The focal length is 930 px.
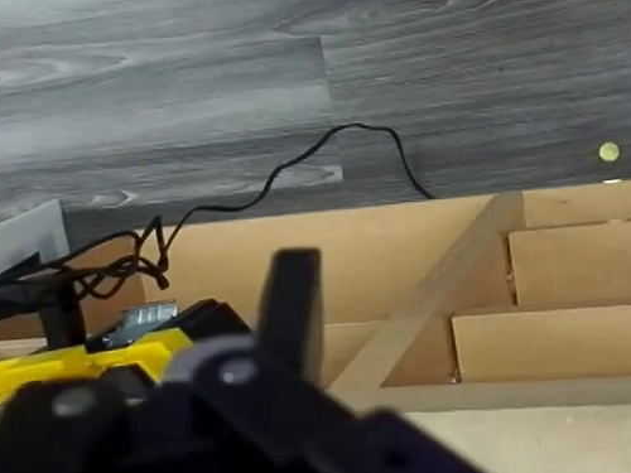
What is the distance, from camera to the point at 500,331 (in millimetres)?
776

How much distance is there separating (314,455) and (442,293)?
74.8 centimetres

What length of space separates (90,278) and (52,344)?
8.1cm

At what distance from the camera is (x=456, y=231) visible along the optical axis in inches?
50.25

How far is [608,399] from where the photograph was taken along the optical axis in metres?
0.458

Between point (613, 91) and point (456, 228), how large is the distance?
0.318 m

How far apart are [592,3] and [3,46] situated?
3.337 ft

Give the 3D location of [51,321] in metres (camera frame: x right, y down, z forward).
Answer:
(-0.226, 0.072, 0.828)

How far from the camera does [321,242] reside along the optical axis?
1.353 metres

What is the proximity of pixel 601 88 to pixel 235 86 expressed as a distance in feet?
1.934

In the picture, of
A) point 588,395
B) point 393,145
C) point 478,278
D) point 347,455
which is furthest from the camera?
point 393,145

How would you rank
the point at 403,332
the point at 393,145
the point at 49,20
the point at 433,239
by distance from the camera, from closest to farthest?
the point at 403,332 < the point at 433,239 < the point at 393,145 < the point at 49,20

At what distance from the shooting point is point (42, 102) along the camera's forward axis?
1.670 m

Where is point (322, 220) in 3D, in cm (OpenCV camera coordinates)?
(1.2, -2.5, 136.4)

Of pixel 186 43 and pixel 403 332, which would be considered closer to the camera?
pixel 403 332

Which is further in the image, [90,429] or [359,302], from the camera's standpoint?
[359,302]

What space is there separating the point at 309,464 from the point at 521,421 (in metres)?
0.396

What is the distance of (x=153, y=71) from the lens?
158.0 centimetres

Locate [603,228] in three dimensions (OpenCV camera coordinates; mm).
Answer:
(338, -9, 1060)

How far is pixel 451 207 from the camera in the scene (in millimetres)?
1286

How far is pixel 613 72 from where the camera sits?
131.2 centimetres

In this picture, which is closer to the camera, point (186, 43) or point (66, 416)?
point (66, 416)

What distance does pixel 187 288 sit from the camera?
1.374 meters
